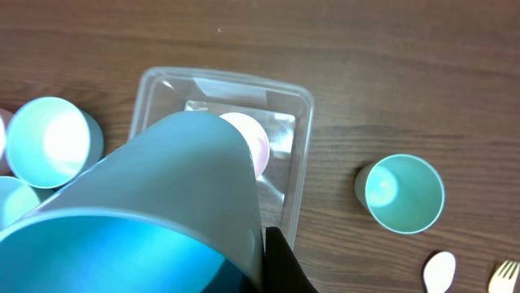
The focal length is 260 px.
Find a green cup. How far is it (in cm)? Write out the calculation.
Position in the image: (398, 184)
Endpoints: (378, 162), (431, 225)
Size in pixels = sqrt((431 - 378)^2 + (225 - 162)^2) = 82 px
True size: about 9.6 cm
Depth = focal length * true size / size in pixels = 260 * 9.6 / 82 = 30.4 cm
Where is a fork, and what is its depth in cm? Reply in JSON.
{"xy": [504, 277], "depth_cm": 31.3}
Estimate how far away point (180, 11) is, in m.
0.39
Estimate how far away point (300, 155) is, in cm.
25.9
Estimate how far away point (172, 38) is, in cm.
38.3
